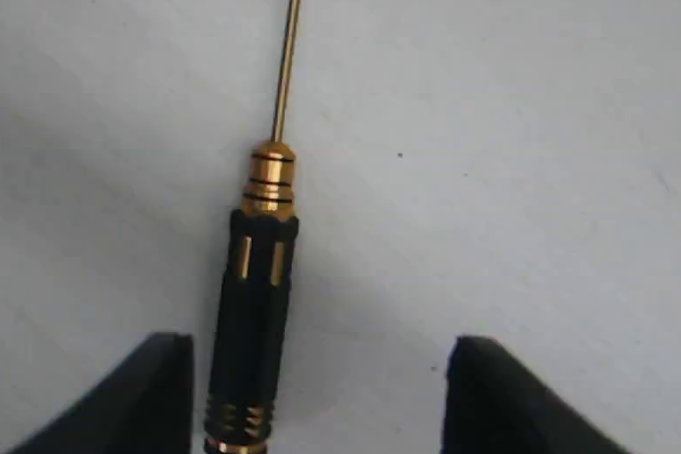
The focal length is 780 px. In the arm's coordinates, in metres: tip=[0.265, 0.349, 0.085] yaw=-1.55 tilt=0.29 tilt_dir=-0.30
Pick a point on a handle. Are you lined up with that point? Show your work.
Handle: pixel (254, 320)
Spot straight below the gripper: (283, 284)
Error right in the image ≈ -0.007 m
Error up in the image ≈ -0.009 m
Image right, in the arm's axes = (cos(yaw), sin(yaw)) = (cos(-1.55), sin(-1.55)) = (0.021, -1.000)
Image up, in the arm's axes = (-sin(yaw), cos(yaw)) = (1.000, 0.021)
Move = error right * image right + error up * image up = -0.007 * (0.021, -1.000) + (-0.009) * (1.000, 0.021) = (-0.009, 0.007) m
Goal = tip + move = (0.265, 0.349) + (-0.009, 0.007) = (0.256, 0.356) m
Length of the move = sqrt((-0.009)^2 + 0.007^2) = 0.011 m
Lined up (within 0.02 m)? 0.011 < 0.02, so yes
